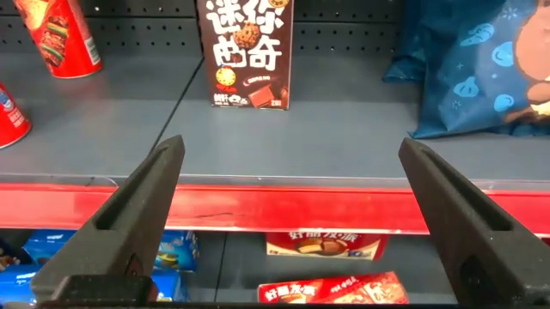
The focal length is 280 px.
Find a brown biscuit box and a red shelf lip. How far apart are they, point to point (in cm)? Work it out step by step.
Brown biscuit box: pixel (245, 25), depth ≈ 28.0 cm
Red shelf lip: pixel (212, 207), depth ≈ 23.6 cm
Offset in the image plane ≈ 17.5 cm
Depth offset = 28.0 - 23.6 = 4.4 cm
Distance = sqrt(offset in the image plane^2 + depth offset^2) = sqrt(17.5^2 + 4.4^2) = 18.0 cm
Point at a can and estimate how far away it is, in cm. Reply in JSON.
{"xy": [54, 20], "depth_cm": 34.7}
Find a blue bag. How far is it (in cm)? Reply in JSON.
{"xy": [485, 43], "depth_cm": 24.9}
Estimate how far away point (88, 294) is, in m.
0.056
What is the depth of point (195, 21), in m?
0.439
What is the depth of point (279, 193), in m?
0.232
